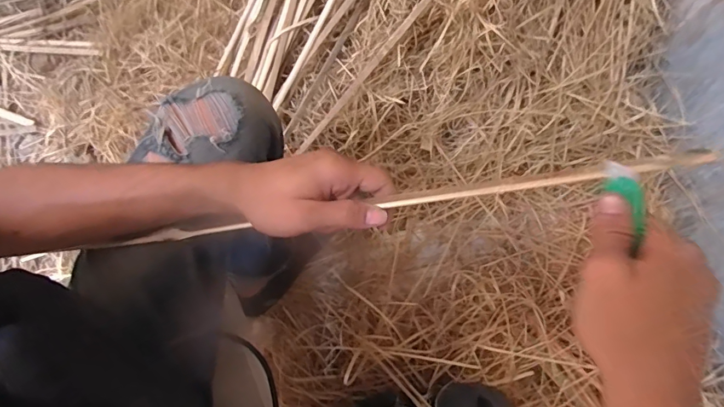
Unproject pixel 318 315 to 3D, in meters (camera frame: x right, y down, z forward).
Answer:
(-0.086, 0.222, 0.838)

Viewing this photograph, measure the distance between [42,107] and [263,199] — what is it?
0.864 m

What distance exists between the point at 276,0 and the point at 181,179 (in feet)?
1.657

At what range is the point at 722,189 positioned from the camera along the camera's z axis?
27.59 inches

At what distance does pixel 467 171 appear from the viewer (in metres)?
0.857

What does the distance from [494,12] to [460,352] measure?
0.564m

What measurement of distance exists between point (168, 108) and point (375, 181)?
21.3 cm

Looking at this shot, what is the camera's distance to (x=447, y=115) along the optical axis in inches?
29.91

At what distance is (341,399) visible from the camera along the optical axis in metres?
0.785

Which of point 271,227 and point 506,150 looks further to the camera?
point 506,150

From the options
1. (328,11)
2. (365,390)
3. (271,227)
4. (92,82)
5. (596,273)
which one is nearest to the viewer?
(596,273)

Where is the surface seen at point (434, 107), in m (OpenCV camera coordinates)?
(0.130, -0.172, 0.761)

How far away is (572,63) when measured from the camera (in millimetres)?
741

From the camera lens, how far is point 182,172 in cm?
35.3

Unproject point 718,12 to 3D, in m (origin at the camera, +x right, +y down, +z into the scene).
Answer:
(0.534, -0.287, 0.652)

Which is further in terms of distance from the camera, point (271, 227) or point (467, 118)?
point (467, 118)

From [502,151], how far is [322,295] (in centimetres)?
45.3

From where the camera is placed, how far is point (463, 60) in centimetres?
71.5

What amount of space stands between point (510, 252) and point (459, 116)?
0.961ft

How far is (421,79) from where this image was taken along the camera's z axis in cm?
75.7

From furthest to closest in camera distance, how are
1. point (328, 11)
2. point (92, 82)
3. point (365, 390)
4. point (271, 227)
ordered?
point (92, 82)
point (365, 390)
point (328, 11)
point (271, 227)

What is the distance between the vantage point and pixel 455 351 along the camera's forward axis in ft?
2.490
